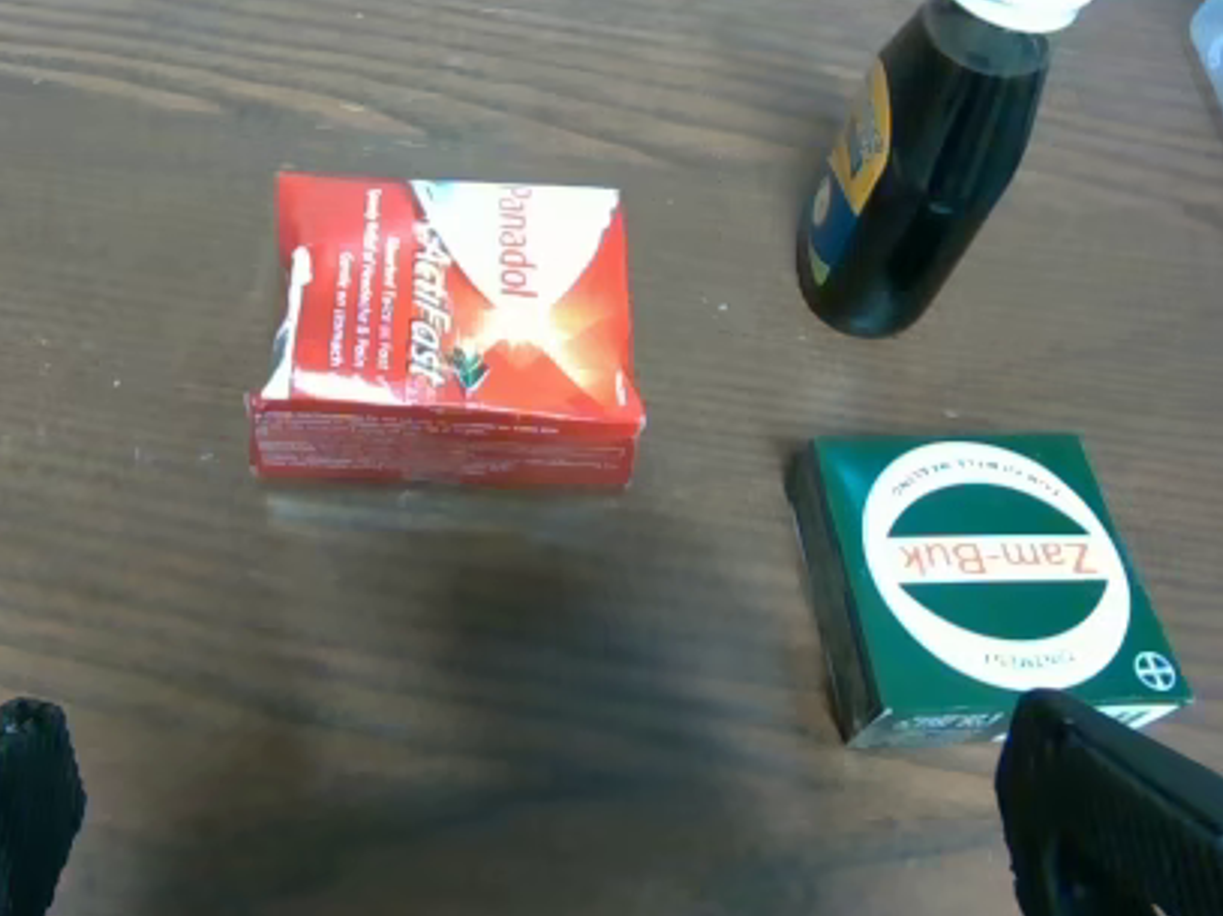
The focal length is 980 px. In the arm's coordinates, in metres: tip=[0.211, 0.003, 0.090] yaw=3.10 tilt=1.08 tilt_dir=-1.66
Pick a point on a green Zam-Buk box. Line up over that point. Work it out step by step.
Green Zam-Buk box: pixel (978, 596)
Spot straight below the gripper: (452, 912)
Offset right in the picture ≈ 0.103 m
Offset up in the picture ≈ 0.056 m
Picture right, in the arm's axes = (cos(yaw), sin(yaw)) = (cos(3.10), sin(3.10)) = (-0.999, 0.042)
Picture up, in the arm's axes = (-sin(yaw), cos(yaw)) = (-0.042, -0.999)
Move = offset right × picture right + offset up × picture up = 0.103 × (-0.999, 0.042) + 0.056 × (-0.042, -0.999) = (-0.105, -0.052) m
New position = tip + move = (0.211, 0.003) + (-0.105, -0.052) = (0.106, -0.049) m
Length of the move = √((-0.105)² + (-0.052)²) = 0.117 m
Lined up to begin with (within 0.02 m)? 0.117 ≥ 0.02, so no
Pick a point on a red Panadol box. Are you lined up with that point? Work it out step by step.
Red Panadol box: pixel (452, 379)
Spot straight below the gripper: (452, 912)
Offset right in the picture ≈ -0.006 m
Offset up in the picture ≈ 0.098 m
Picture right, in the arm's axes = (cos(yaw), sin(yaw)) = (cos(3.10), sin(3.10)) = (-0.999, 0.042)
Picture up, in the arm's axes = (-sin(yaw), cos(yaw)) = (-0.042, -0.999)
Move = offset right × picture right + offset up × picture up = -0.006 × (-0.999, 0.042) + 0.098 × (-0.042, -0.999) = (0.002, -0.098) m
New position = tip + move = (0.211, 0.003) + (0.002, -0.098) = (0.213, -0.095) m
Length of the move = √(0.002² + (-0.098)²) = 0.098 m
Lined up (within 0.02 m)? 0.098 ≥ 0.02, so no
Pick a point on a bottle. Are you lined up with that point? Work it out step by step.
Bottle: pixel (924, 157)
Spot straight below the gripper: (452, 912)
Offset right in the picture ≈ 0.098 m
Offset up in the picture ≈ 0.147 m
Picture right, in the arm's axes = (cos(yaw), sin(yaw)) = (cos(3.10), sin(3.10)) = (-0.999, 0.042)
Picture up, in the arm's axes = (-sin(yaw), cos(yaw)) = (-0.042, -0.999)
Move = offset right × picture right + offset up × picture up = 0.098 × (-0.999, 0.042) + 0.147 × (-0.042, -0.999) = (-0.104, -0.143) m
New position = tip + move = (0.211, 0.003) + (-0.104, -0.143) = (0.107, -0.140) m
Length of the move = √((-0.104)² + (-0.143)²) = 0.177 m
Lined up (within 0.02 m)? 0.177 ≥ 0.02, so no
